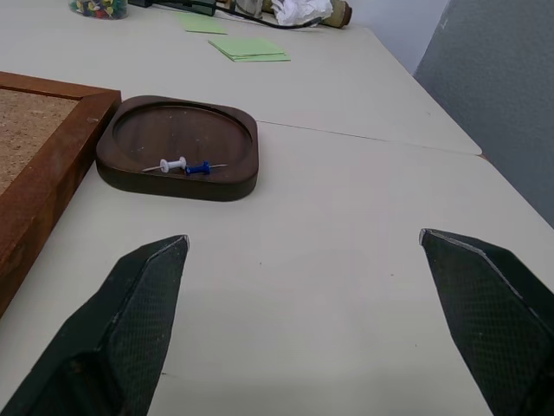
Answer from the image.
Is the distance from the camera to the tray at (177,148) smaller than the distance from the camera to pixel (29,297)?
(a) No (b) Yes
(a) No
Find the distance between pixel (24,146) and the camera.
(a) 34 centimeters (b) 8 centimeters (c) 70 centimeters (d) 17 centimeters
(d) 17 centimeters
What is the distance between the camera and pixel (266,67)?
(a) 38 centimeters (b) 4 centimeters (c) 8 centimeters (d) 18 centimeters
(a) 38 centimeters
Quick sanity check: pixel (212,398) more than 4.8 centimeters out from the camera?
(a) Yes (b) No
(a) Yes
Need to know how much deeper pixel (42,293) is than pixel (433,243). In centimeters, please. No need to be exact.
3 centimeters
Check: pixel (345,308) nearer than 30 centimeters to camera?
(a) Yes (b) No
(a) Yes
